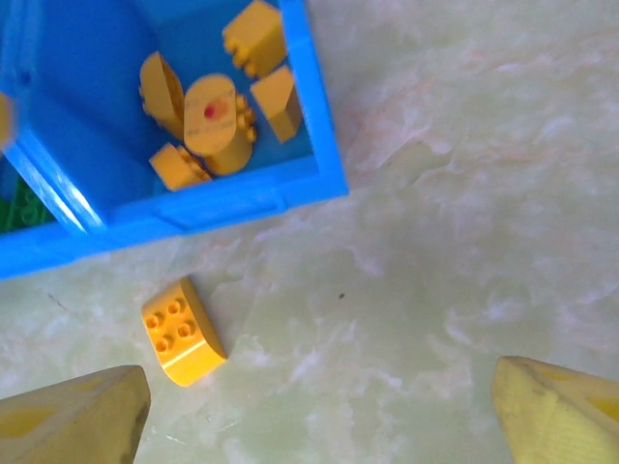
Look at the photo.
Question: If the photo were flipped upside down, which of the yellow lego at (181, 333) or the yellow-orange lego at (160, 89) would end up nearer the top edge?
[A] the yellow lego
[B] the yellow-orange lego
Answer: [A] the yellow lego

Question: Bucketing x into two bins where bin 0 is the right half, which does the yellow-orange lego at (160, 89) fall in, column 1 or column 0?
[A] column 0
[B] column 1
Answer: [B] column 1

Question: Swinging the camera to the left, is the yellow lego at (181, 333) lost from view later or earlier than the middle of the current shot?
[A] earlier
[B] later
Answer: [B] later

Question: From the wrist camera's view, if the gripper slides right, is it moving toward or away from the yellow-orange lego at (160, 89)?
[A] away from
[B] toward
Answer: [A] away from

